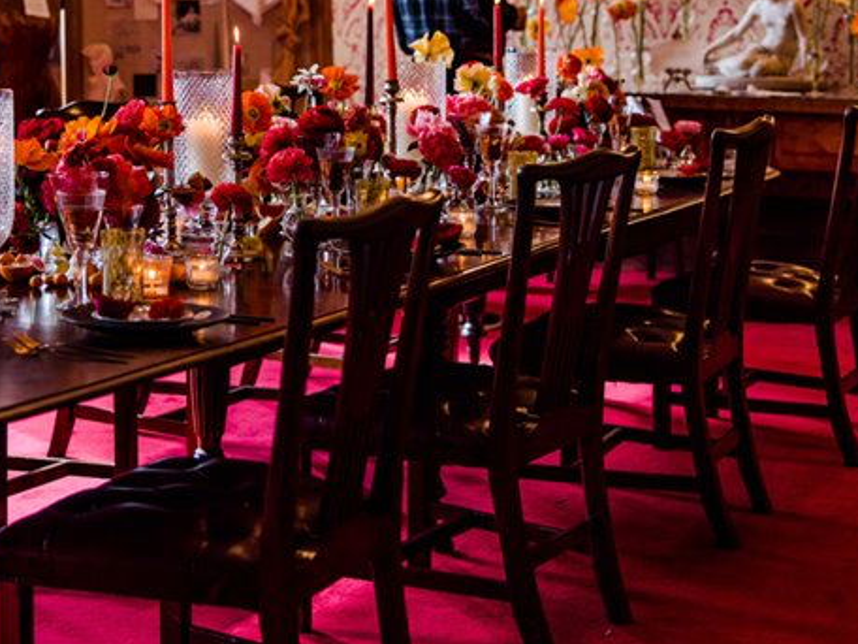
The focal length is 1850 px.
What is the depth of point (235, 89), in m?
3.543
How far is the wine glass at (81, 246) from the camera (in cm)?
304.9
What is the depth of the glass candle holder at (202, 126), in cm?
371.1
